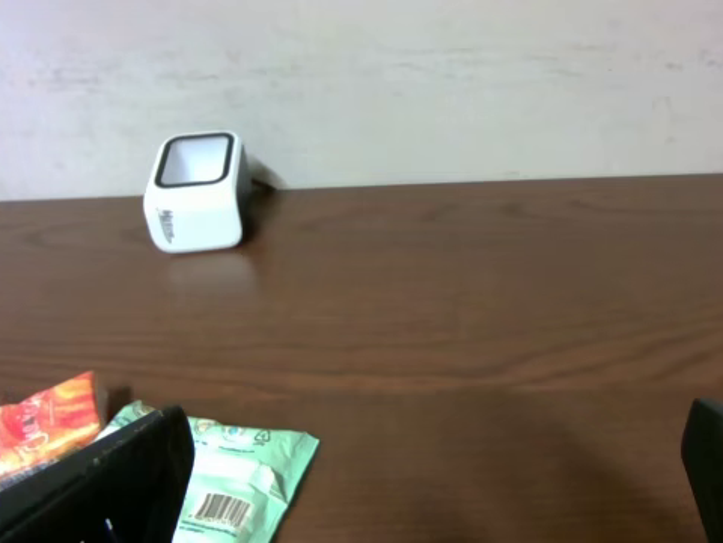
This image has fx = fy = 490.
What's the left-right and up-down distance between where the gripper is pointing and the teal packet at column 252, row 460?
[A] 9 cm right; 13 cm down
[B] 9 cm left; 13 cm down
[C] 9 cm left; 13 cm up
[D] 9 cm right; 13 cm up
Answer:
B
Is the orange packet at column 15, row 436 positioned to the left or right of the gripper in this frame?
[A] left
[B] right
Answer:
A
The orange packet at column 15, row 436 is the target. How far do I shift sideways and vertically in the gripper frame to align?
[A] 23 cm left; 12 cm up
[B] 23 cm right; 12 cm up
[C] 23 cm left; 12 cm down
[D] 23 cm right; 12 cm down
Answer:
C
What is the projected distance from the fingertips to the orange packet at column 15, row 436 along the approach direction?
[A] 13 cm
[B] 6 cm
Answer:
A
